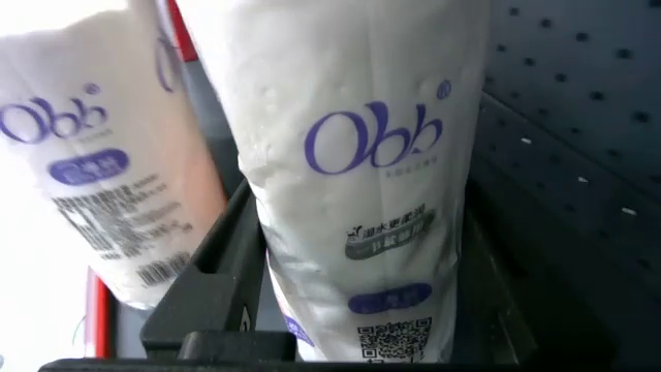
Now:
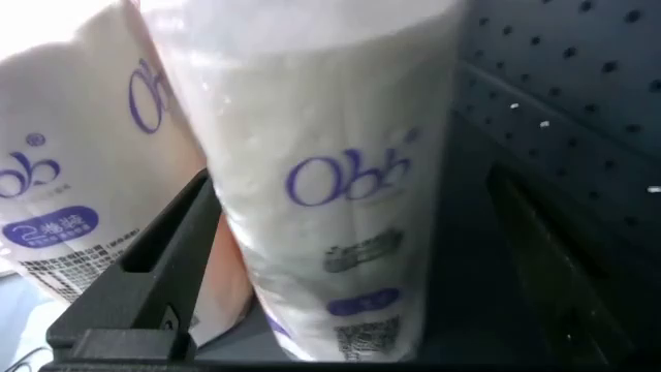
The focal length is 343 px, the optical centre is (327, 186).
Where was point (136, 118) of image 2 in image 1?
[160, 77]
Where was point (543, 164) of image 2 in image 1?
[478, 141]
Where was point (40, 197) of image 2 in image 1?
[87, 139]
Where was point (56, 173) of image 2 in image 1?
[103, 119]
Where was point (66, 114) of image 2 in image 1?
[116, 69]
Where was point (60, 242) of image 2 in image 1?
[94, 181]
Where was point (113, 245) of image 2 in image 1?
[136, 186]
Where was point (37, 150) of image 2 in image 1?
[92, 98]
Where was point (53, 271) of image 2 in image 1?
[82, 208]
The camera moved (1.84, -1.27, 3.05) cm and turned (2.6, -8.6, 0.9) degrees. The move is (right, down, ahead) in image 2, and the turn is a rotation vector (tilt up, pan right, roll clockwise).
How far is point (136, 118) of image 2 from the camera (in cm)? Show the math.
Match in image 1: (160, 77)
Lens distortion: small
With the camera's turn undone = (160, 77) rotated by (-2.6, 8.6, -0.9) degrees = (220, 102)
Parallax in x = 220 - 136 = 84 px
Pixels from centre = 220 - 327 = -107 px
Depth = (focal length × move right - pixels from centre × move ahead) / parallax = (343 × 1.84 - (-107) × 3.05) / 84 = (631.12 - (-326.35)) / 84 = 957.47 / 84 = 11.4 cm
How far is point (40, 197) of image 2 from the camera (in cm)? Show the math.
Match in image 1: (87, 139)
Lens distortion: small
With the camera's turn undone = (87, 139) rotated by (-2.6, 8.6, -0.9) degrees = (157, 161)
Parallax in x = 157 - 40 = 117 px
Pixels from centre = 157 - 327 = -170 px
Depth = (focal length × move right - pixels from centre × move ahead) / parallax = (343 × 1.84 - (-170) × 3.05) / 117 = (631.12 - (-518.5)) / 117 = 1149.62 / 117 = 9.8 cm
